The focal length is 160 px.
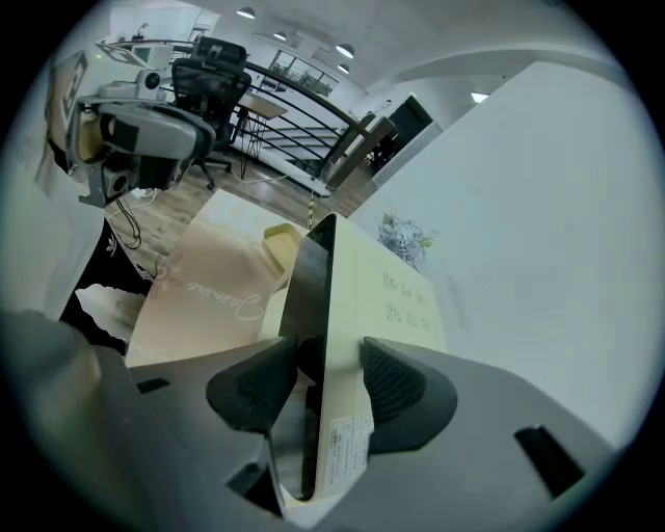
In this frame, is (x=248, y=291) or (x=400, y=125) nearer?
(x=248, y=291)

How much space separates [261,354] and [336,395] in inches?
2.04

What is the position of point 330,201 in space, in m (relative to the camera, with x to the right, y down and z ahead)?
(-0.023, -0.892, 2.195)

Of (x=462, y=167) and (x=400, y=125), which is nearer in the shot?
(x=462, y=167)

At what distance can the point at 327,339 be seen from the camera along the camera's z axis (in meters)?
0.093

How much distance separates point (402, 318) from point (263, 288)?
1.041ft

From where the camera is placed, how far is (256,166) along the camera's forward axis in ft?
5.102

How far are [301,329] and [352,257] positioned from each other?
0.230 ft

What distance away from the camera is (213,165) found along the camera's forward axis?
1.169 metres

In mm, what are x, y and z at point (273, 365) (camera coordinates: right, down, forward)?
(-30, 54, 70)

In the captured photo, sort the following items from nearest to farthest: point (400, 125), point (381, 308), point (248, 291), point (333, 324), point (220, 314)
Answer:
1. point (333, 324)
2. point (381, 308)
3. point (220, 314)
4. point (248, 291)
5. point (400, 125)

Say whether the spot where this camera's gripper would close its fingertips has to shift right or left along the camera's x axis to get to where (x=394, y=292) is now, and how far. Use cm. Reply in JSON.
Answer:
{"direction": "right", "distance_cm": 6.5}

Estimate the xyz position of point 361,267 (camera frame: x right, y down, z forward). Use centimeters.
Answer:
(2.4, 0.5, 13.0)

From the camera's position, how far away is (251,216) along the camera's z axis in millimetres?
419

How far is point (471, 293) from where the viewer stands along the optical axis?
0.302 m

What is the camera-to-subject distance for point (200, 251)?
0.960 ft

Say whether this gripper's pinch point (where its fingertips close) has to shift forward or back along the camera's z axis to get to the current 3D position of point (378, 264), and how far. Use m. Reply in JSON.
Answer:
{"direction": "forward", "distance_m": 0.038}

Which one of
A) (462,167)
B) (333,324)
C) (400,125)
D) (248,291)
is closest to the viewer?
(333,324)

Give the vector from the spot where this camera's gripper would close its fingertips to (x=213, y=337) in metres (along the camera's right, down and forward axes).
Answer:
(-0.224, 0.093, 0.137)

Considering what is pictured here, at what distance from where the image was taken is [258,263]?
37.0cm

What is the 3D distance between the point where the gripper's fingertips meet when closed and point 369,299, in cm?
4.5

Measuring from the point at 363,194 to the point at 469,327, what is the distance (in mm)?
3186

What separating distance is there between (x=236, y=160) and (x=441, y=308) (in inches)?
83.93

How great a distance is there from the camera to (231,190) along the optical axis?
3.992ft

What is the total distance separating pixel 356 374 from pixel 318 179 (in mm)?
2311

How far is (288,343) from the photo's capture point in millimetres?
91
